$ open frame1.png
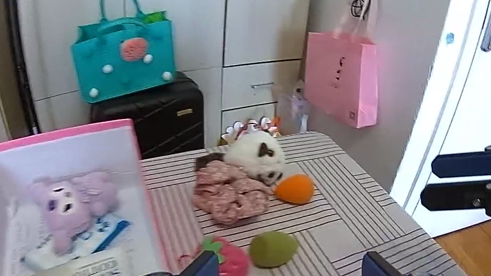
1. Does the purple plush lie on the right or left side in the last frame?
left
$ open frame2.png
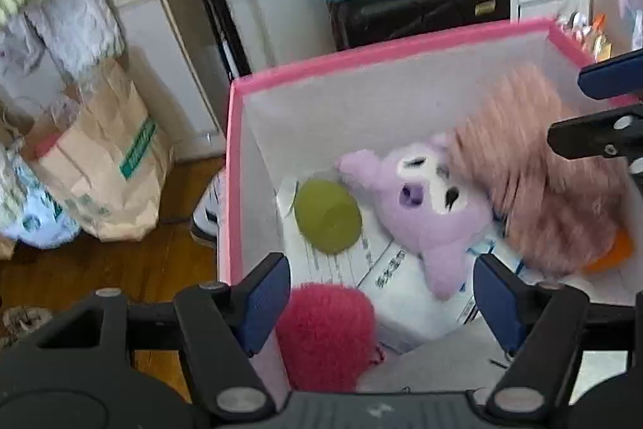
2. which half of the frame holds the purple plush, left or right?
right
